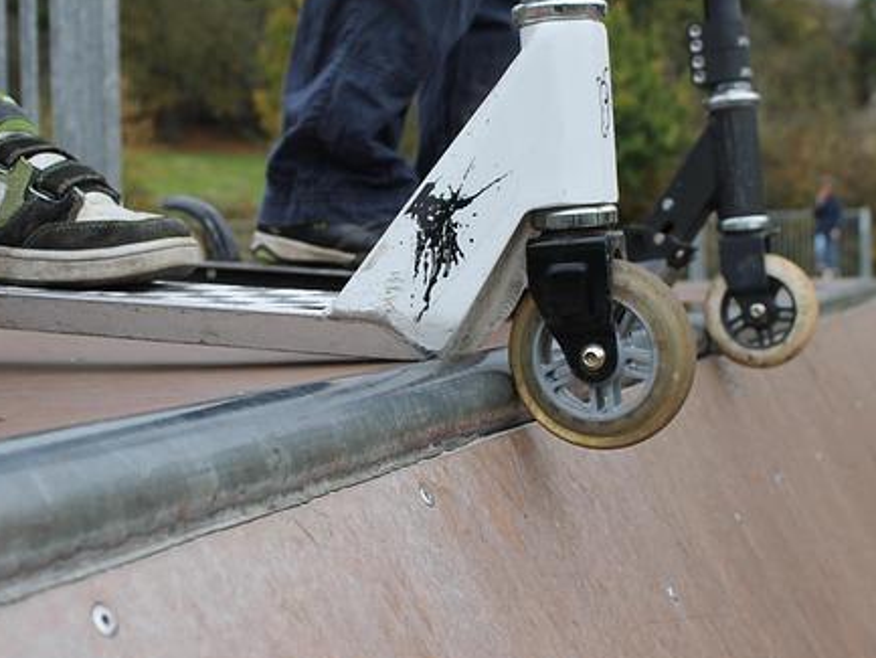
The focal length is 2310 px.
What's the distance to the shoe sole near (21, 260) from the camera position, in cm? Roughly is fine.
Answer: 150
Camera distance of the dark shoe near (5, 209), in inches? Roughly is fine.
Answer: 59
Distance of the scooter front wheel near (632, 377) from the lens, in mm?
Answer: 1339
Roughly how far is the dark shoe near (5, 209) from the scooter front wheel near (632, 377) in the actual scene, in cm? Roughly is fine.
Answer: 44
